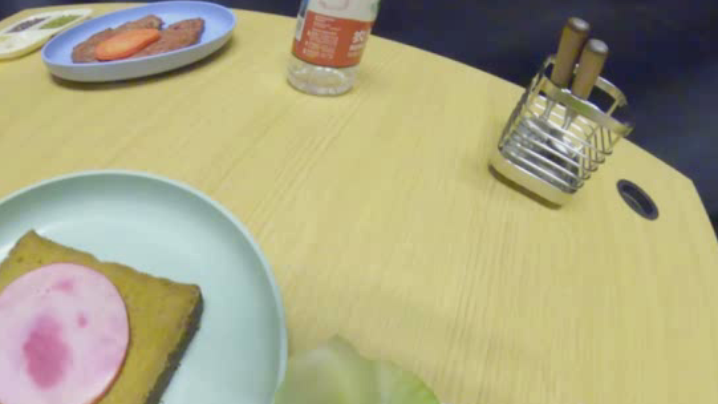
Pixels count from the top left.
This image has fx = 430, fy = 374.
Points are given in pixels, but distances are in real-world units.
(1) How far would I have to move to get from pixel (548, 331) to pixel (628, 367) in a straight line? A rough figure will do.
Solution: 3 in
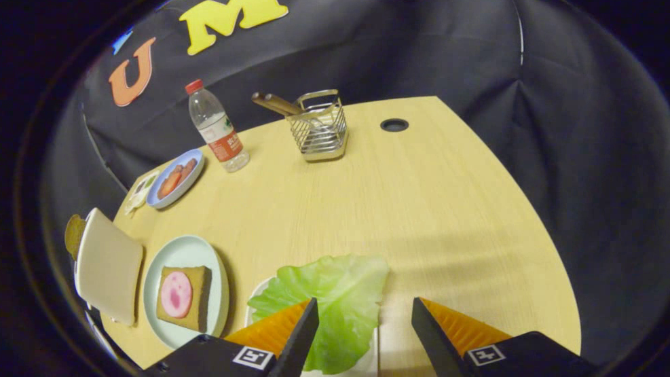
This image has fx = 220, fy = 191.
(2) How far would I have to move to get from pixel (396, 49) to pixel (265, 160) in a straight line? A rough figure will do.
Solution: 21 in
